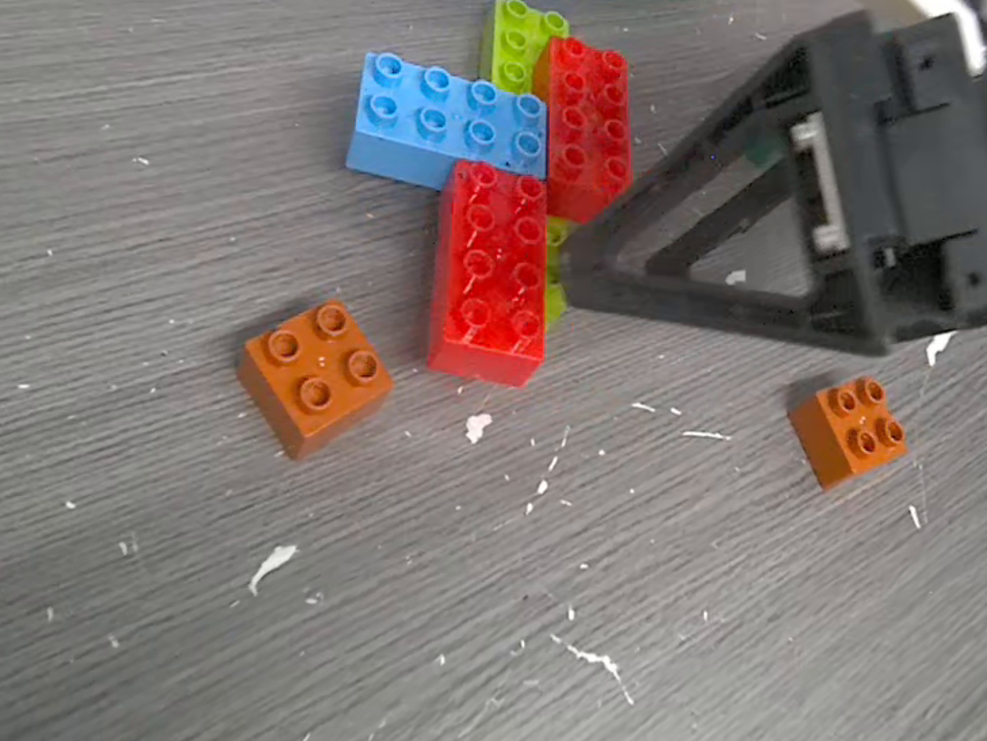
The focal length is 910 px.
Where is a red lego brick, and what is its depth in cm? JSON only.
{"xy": [490, 278], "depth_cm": 28.3}
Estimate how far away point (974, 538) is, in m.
0.379
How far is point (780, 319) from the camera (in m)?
0.212
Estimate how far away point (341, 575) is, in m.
0.261
